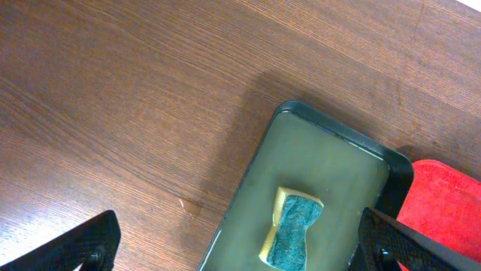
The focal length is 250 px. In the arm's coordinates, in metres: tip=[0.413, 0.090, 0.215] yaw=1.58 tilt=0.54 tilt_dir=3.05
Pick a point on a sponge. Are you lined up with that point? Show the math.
Sponge: pixel (292, 229)
Where the gripper would land: (229, 174)
Gap right in the picture ≈ 0.076 m
Gap up in the picture ≈ -0.063 m
Picture right, in the arm's axes = (cos(yaw), sin(yaw)) = (cos(1.58), sin(1.58)) = (-0.009, 1.000)
Picture up, in the arm's axes = (-sin(yaw), cos(yaw)) = (-1.000, -0.009)
Move = gap right · picture right + gap up · picture up = 0.076 · (-0.009, 1.000) + (-0.063) · (-1.000, -0.009) = (0.062, 0.077) m
Goal = tip + move = (0.413, 0.090) + (0.062, 0.077) = (0.475, 0.167) m
Distance to move = √(0.062² + 0.077²) = 0.099 m
Lined up (within 0.02 m)? 0.099 ≥ 0.02, so no
